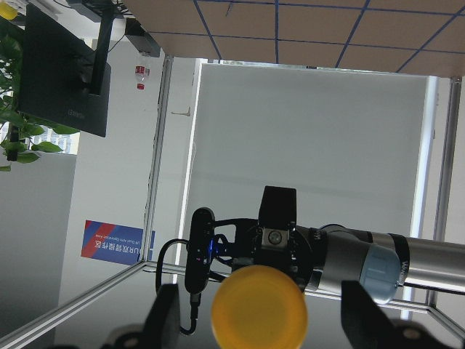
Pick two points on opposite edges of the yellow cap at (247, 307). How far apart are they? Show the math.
Actual span ≈ 5.7 cm
Endpoints: (212, 307), (305, 307)
Span in the image = 305 - 212 = 93 px
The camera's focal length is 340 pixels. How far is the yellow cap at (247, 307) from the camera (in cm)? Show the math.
Distance = focal length · actual span / span in the image = 340 · 5.7 / 93 = 20.8 cm
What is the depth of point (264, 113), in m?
2.57
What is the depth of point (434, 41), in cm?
105.3
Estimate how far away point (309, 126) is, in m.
2.51
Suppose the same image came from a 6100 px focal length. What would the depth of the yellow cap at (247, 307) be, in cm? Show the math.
Distance = focal length · actual span / span in the image = 6100 · 5.7 / 93 = 373.9 cm
